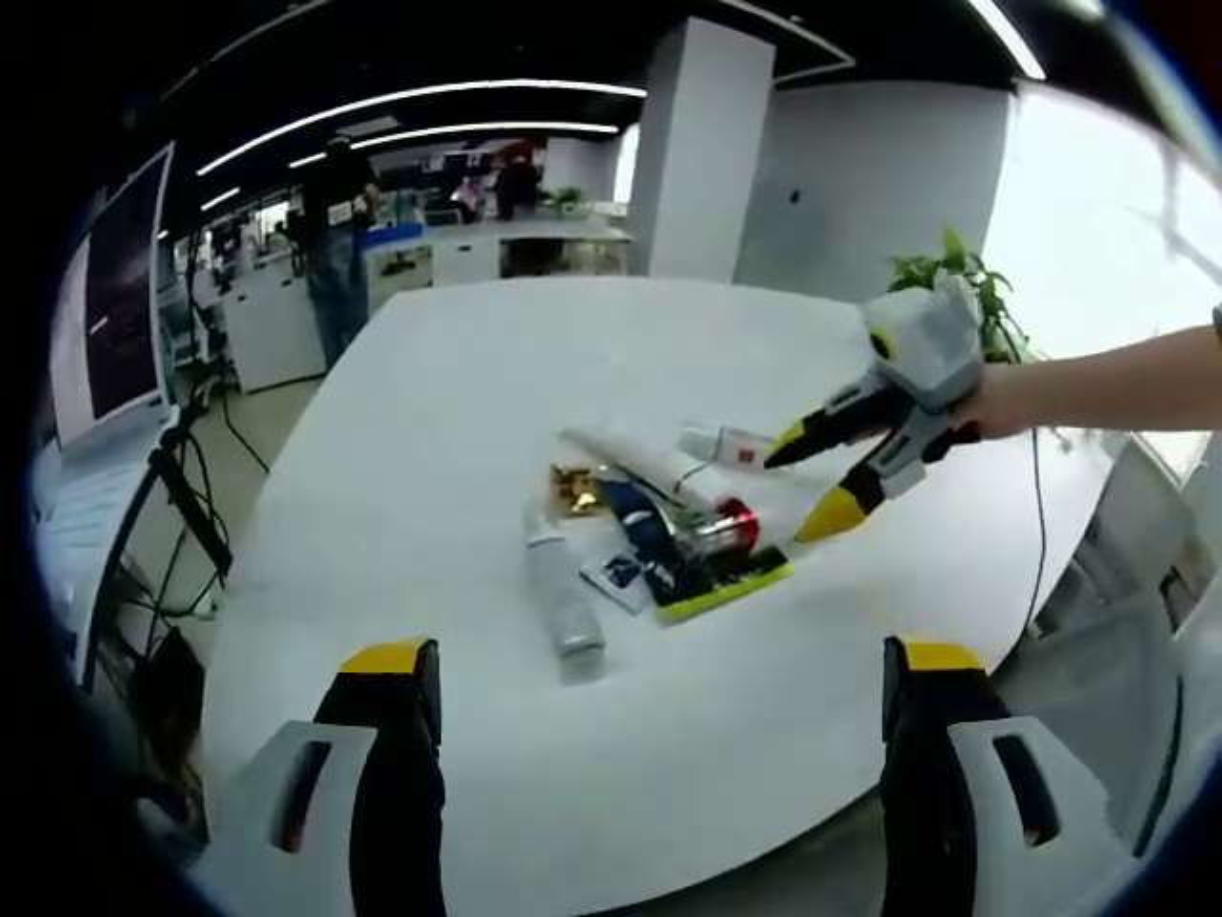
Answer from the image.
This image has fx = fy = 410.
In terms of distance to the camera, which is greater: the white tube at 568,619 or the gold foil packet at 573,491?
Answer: the gold foil packet
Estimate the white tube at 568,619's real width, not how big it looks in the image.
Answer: 3.1 centimeters
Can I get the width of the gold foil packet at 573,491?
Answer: 4.4 centimeters
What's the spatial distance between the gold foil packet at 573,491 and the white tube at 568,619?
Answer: 13.8 centimeters
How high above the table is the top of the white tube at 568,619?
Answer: 2.7 centimeters
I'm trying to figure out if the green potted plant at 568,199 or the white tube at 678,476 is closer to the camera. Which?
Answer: the white tube
